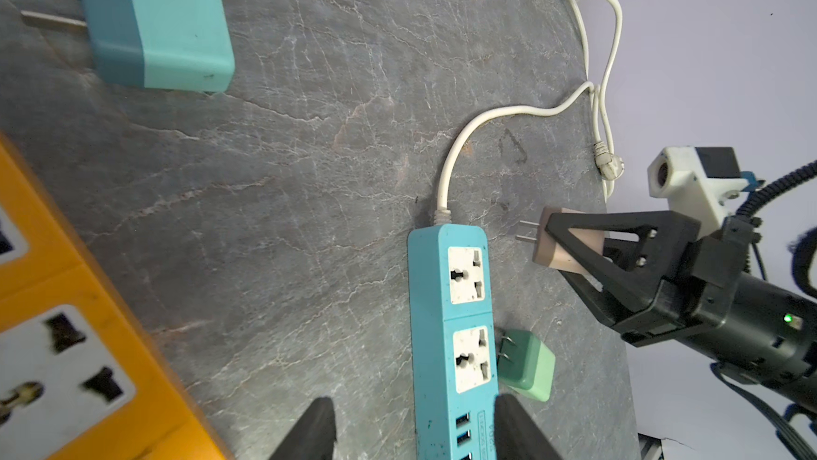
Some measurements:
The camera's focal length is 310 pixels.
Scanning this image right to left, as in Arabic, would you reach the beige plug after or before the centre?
Before.
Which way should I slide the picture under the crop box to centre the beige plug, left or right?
Left.
